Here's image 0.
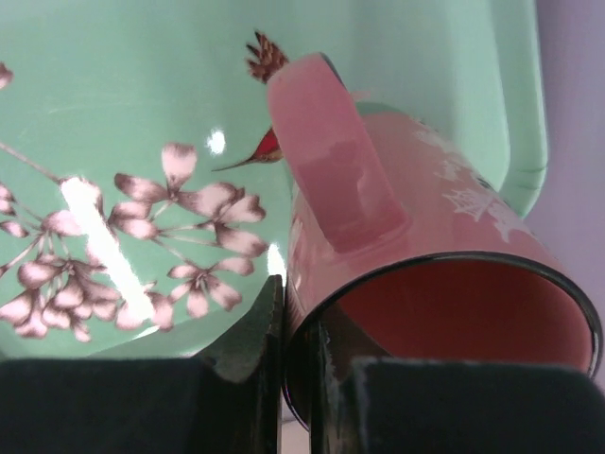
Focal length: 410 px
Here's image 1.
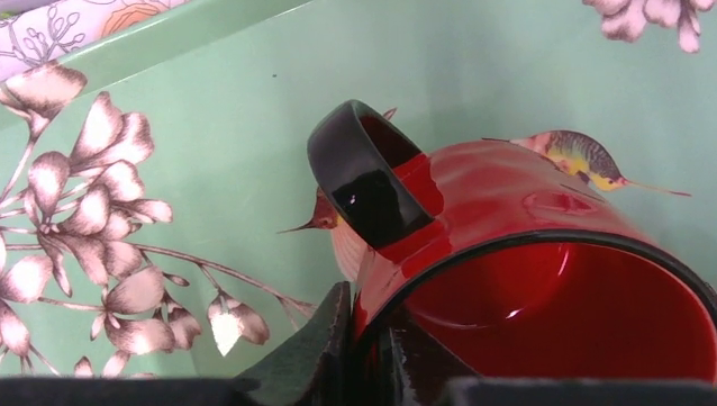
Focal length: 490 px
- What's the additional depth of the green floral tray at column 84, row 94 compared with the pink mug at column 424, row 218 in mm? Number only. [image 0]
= 84
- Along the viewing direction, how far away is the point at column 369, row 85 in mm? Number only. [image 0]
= 196
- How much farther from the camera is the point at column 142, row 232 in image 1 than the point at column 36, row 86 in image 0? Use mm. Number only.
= 32
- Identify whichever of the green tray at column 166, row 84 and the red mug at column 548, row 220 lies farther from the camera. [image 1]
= green tray
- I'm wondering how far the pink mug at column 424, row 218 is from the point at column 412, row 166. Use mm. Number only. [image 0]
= 26
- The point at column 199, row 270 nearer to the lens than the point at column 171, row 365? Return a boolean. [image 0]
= False
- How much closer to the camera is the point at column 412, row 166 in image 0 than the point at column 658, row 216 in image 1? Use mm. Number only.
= 71
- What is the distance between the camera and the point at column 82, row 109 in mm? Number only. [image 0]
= 188
